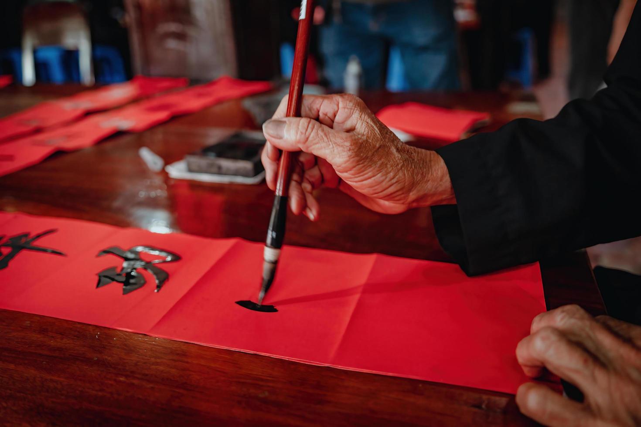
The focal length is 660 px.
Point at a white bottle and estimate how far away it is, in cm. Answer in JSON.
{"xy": [352, 76], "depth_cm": 207.3}
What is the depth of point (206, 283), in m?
1.077
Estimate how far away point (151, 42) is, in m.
2.867
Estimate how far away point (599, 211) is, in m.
1.084
